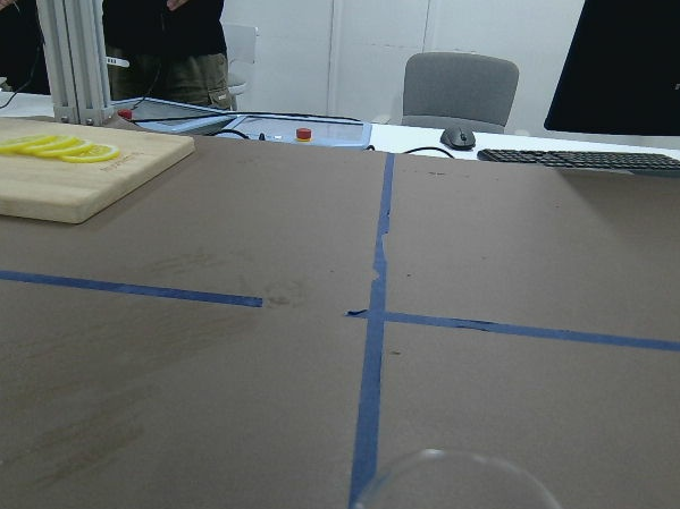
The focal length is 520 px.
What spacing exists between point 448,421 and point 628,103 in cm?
64.1

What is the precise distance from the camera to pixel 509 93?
2017mm

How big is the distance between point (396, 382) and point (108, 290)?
0.189 metres

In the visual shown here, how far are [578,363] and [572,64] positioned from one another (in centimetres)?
51.0

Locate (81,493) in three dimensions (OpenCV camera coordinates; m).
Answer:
(-0.097, 0.090, 0.197)

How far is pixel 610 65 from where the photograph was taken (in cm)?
67.4

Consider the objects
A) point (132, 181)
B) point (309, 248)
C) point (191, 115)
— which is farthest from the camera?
point (191, 115)

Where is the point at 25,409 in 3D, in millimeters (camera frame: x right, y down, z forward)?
(-139, 69, 234)

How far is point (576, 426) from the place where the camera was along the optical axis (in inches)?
9.68

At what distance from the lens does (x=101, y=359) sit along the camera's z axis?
0.881 ft

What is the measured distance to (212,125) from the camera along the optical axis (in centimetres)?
109.8

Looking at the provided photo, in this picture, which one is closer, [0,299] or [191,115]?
[0,299]

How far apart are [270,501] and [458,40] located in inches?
97.94

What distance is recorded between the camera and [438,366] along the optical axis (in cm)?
28.2

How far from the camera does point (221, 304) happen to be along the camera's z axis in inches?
12.72

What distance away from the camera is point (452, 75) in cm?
204.3

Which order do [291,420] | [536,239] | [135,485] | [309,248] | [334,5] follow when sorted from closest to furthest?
[135,485] < [291,420] < [309,248] < [536,239] < [334,5]

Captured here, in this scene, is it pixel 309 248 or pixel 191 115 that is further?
pixel 191 115

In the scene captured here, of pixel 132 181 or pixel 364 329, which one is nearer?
pixel 364 329

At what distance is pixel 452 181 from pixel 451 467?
1.347ft

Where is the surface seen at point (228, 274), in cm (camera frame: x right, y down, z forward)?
(-7.6, 1.4, 35.8)

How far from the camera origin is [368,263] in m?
0.388

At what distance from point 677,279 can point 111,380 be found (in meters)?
0.397
